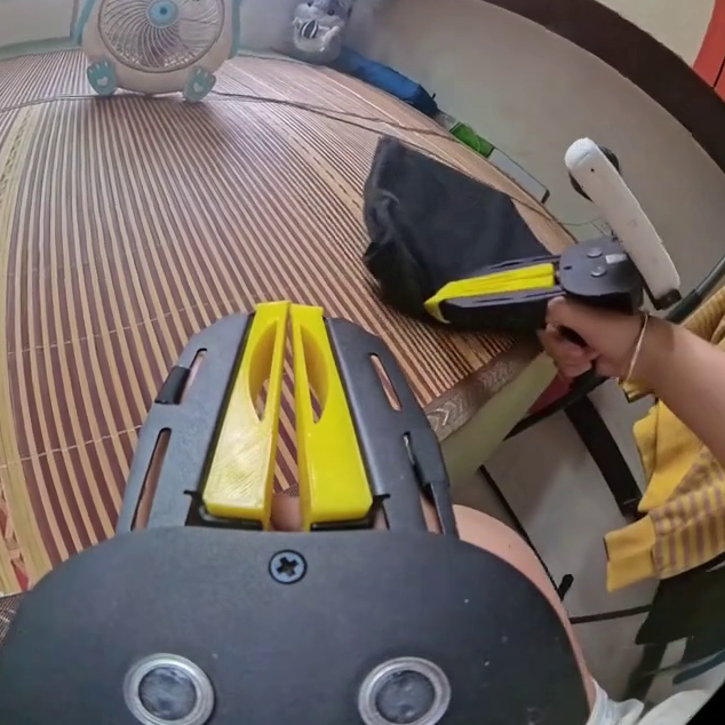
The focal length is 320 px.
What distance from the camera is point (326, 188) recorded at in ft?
1.442

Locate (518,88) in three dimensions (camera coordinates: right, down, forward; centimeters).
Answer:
(80.4, -119.7, 106.7)

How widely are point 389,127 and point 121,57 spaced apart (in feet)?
2.481

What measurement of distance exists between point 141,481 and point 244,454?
0.083 feet

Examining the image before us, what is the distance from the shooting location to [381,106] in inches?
38.66

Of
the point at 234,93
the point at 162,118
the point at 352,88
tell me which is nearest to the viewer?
the point at 162,118

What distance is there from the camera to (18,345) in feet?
0.487

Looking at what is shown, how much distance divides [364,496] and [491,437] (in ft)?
1.294

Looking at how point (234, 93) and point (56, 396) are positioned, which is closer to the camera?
point (56, 396)

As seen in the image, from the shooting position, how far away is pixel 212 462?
0.223 feet

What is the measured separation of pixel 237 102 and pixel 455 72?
4.370 feet

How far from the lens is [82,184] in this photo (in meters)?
0.238

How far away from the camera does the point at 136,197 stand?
0.268 meters

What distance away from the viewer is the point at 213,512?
6.2 cm

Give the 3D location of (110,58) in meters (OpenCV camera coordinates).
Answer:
(-0.437, -0.556, 0.287)

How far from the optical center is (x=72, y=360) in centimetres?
17.2

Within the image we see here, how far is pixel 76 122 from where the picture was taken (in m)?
0.275

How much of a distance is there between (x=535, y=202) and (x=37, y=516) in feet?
4.777

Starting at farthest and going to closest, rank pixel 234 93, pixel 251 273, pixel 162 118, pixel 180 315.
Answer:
pixel 234 93 → pixel 162 118 → pixel 251 273 → pixel 180 315

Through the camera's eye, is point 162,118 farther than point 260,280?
Yes

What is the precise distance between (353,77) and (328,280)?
1639 millimetres

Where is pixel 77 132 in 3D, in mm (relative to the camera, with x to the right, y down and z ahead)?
(-415, -341, 268)

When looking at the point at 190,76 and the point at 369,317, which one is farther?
the point at 190,76
